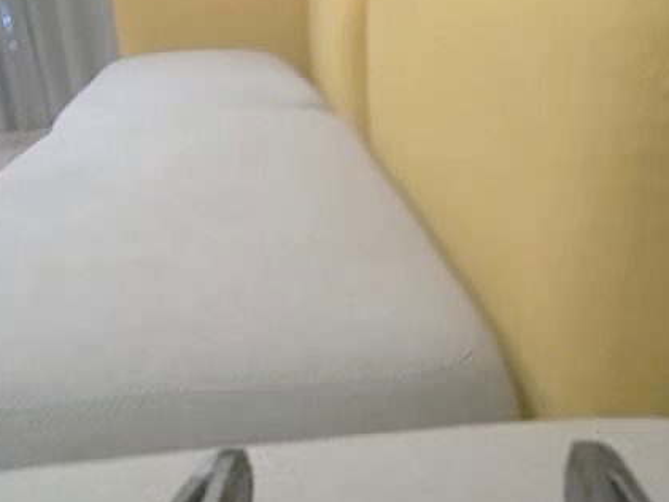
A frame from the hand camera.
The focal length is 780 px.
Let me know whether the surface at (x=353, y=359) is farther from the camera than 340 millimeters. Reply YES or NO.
YES

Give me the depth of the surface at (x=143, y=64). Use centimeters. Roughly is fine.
228 centimeters

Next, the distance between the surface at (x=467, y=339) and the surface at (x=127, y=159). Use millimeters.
627 millimeters

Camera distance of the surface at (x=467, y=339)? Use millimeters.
604 millimeters

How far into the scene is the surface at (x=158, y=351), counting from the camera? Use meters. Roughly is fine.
0.57 meters

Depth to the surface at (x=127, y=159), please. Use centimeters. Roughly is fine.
108 centimeters

